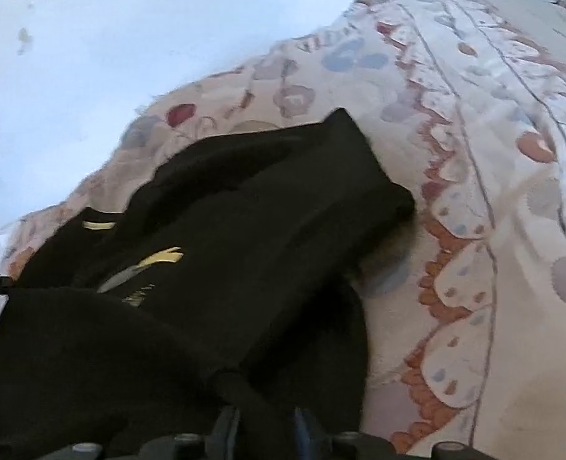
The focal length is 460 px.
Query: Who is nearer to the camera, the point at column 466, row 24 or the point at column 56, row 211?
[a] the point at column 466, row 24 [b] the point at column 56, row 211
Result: a
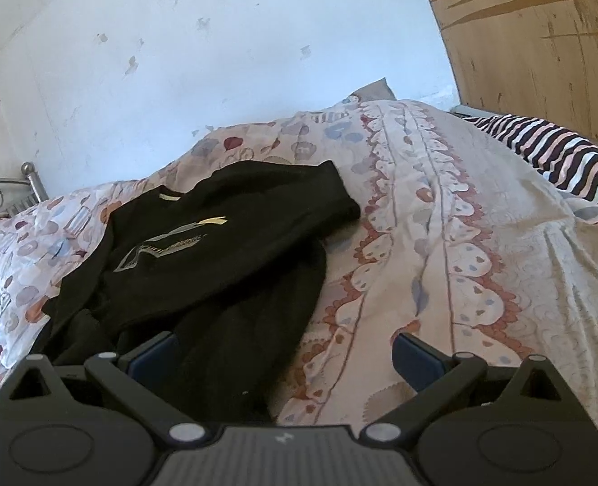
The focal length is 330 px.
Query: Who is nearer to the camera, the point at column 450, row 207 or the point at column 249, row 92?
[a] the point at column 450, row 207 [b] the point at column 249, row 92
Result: a
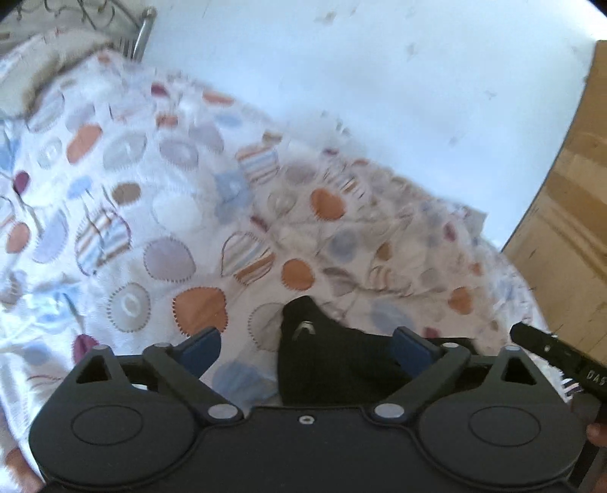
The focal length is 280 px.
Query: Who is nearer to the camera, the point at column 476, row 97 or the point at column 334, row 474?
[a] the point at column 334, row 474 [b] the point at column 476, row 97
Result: a
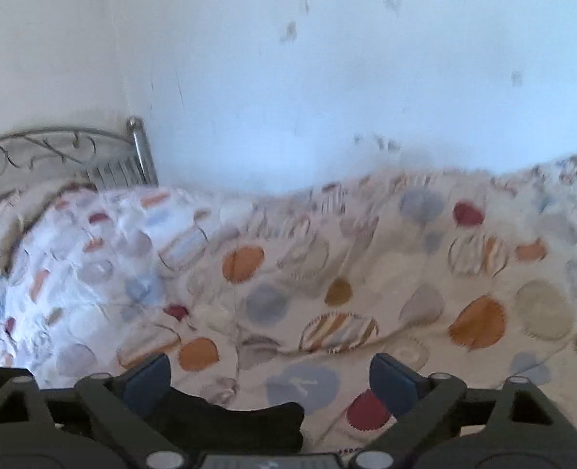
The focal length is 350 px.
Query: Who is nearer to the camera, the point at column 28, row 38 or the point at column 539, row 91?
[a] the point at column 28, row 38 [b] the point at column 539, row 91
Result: b
